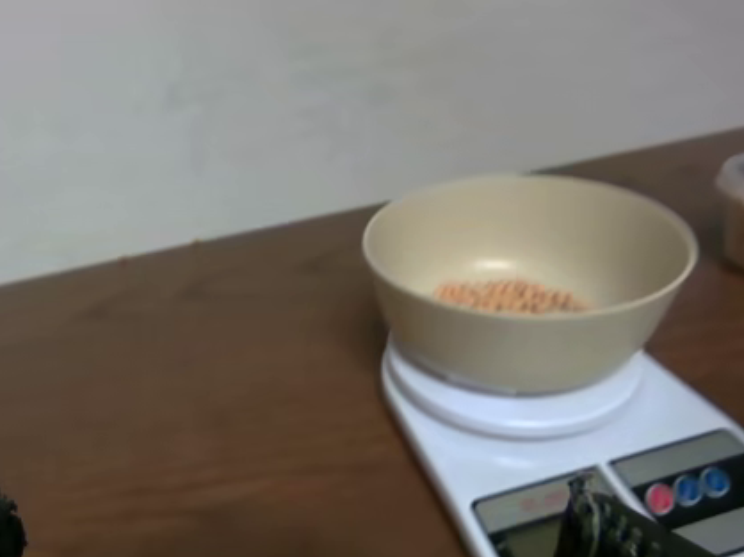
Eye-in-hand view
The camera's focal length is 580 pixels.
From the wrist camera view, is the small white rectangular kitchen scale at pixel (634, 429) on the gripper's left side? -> No.
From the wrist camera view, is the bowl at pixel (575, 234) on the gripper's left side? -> No.
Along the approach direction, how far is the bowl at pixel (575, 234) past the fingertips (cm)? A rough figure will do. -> About 28 centimetres, forward only.
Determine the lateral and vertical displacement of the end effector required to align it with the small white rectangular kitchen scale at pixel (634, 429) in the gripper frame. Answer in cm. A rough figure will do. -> Move 17 centimetres right and 10 centimetres down.
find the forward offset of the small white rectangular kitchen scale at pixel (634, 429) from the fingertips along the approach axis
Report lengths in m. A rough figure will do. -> 0.17 metres.
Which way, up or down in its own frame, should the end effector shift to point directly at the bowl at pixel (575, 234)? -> Shift down.
